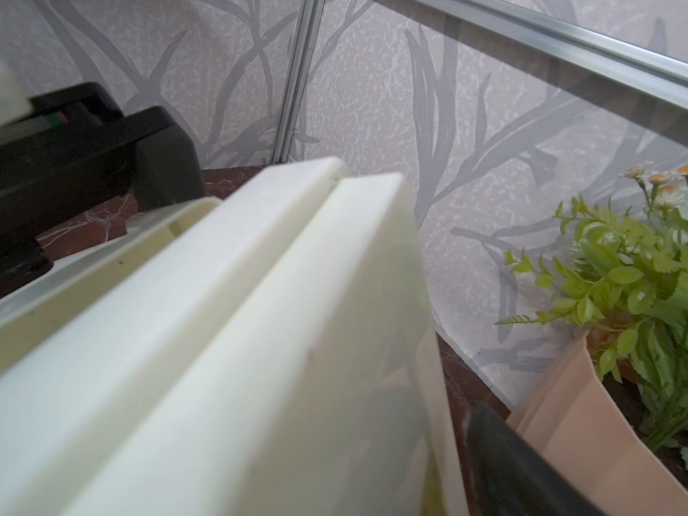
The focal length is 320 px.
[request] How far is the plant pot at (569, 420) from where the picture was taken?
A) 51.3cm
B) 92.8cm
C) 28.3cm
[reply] C
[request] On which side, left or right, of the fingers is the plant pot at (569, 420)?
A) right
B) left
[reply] A
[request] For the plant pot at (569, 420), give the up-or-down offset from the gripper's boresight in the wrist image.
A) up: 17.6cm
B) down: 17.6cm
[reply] B
